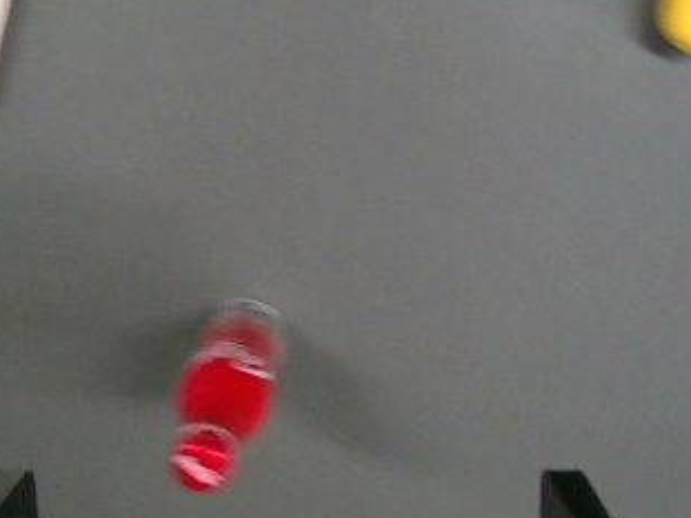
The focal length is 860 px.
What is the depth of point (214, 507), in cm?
62.3
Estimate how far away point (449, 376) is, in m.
0.604
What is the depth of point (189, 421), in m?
0.456
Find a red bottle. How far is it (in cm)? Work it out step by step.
Position in the image: (229, 372)
Edges: (180, 379), (267, 412)
Span in pixels = √((267 − 180)² + (412 − 379)²) = 93 px
Physical span ≈ 5.4 cm
Distance from the camera = focal length × physical span ÷ span in pixels = 860 × 5.4 ÷ 93 = 49.9 cm
